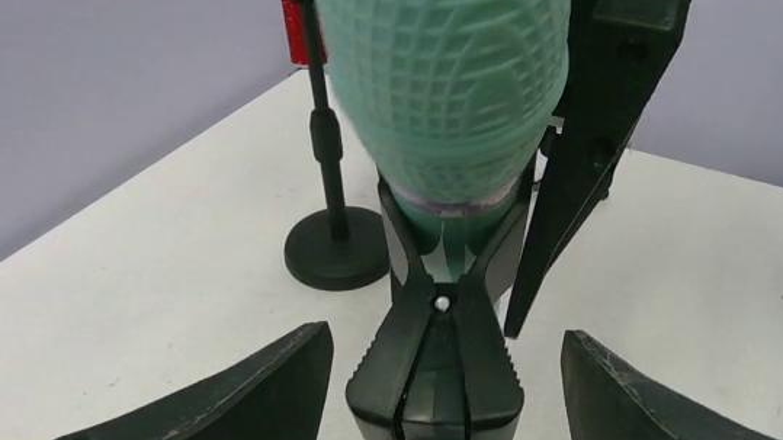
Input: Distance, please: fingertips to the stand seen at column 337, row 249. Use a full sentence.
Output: The distance from the fingertips to the stand seen at column 337, row 249 is 40.6 centimetres.
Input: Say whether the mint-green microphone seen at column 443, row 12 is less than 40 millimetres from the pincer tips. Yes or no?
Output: No
